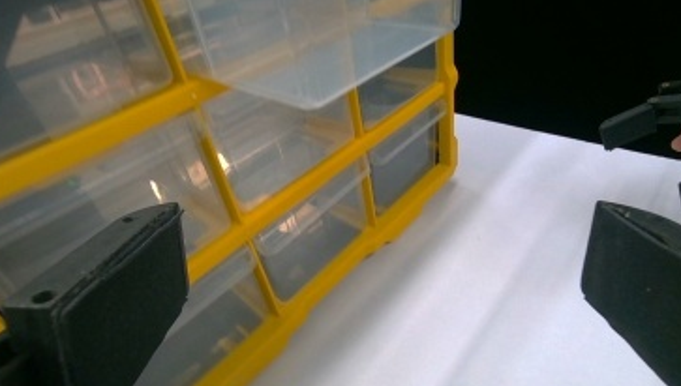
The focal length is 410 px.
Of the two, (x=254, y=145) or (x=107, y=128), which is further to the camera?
(x=254, y=145)

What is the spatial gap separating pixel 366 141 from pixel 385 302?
0.442 ft

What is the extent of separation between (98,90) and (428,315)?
0.271 metres

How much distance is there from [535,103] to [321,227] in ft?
3.513

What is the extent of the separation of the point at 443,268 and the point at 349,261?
0.273 ft

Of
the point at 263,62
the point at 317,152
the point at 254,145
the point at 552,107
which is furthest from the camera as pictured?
the point at 552,107

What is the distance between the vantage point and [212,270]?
9.84 inches

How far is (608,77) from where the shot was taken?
3.291 ft

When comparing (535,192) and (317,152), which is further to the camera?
(535,192)

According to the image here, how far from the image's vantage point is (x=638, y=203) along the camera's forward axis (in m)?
0.384

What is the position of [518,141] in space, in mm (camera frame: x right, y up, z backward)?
(219, 64, -499)

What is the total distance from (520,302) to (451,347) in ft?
0.229

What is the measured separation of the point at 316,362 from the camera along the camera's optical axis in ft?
1.008

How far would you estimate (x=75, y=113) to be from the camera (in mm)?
174

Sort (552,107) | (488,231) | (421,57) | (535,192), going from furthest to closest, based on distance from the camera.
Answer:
(552,107), (535,192), (488,231), (421,57)

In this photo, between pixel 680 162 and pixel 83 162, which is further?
pixel 680 162

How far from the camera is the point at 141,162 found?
0.640 feet

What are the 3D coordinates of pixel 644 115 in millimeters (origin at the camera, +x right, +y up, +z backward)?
(237, 61, -314)

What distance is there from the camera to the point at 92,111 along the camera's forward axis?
0.179 m

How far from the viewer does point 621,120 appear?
0.319 meters

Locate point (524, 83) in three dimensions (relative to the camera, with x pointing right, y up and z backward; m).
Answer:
(0.532, 0.318, -1.172)

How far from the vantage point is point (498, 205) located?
41.5 cm

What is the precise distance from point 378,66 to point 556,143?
1.265ft
